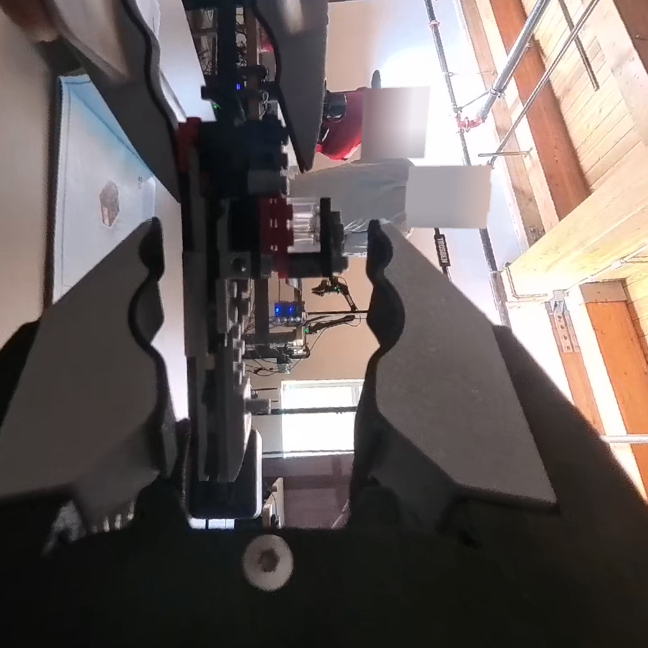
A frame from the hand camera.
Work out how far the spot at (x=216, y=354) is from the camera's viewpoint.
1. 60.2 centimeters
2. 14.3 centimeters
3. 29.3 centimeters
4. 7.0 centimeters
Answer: 2
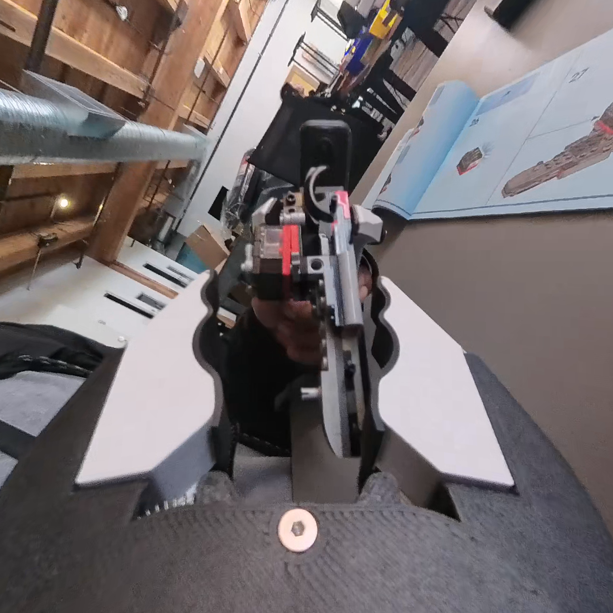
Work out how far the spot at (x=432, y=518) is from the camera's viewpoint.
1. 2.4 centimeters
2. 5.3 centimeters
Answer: 2
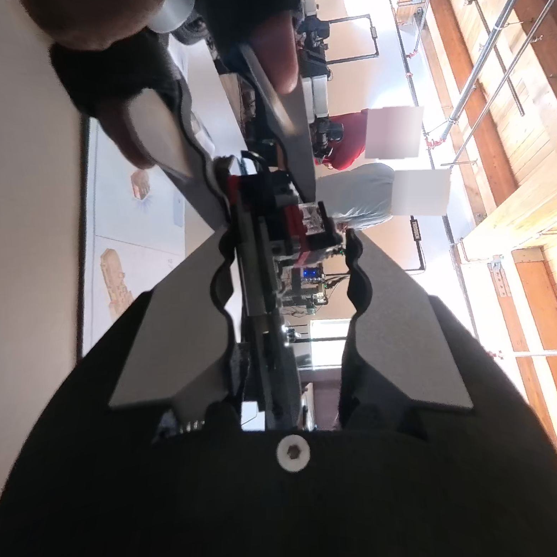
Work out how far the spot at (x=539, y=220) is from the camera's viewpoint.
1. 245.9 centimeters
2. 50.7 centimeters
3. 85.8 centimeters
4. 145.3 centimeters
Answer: 1
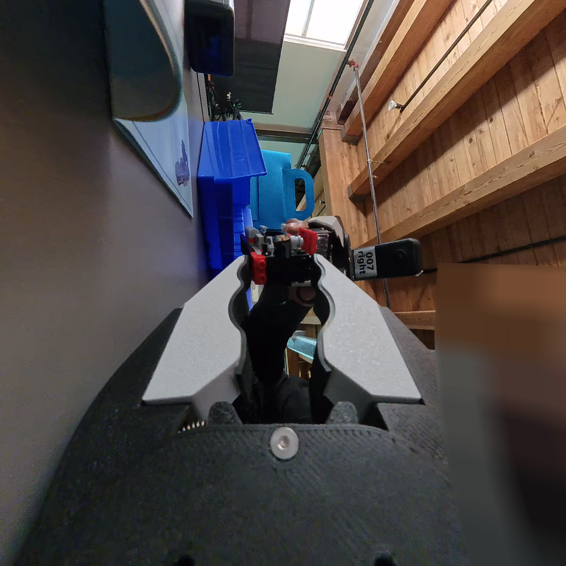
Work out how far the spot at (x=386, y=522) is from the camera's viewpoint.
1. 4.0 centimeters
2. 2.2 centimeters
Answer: 1
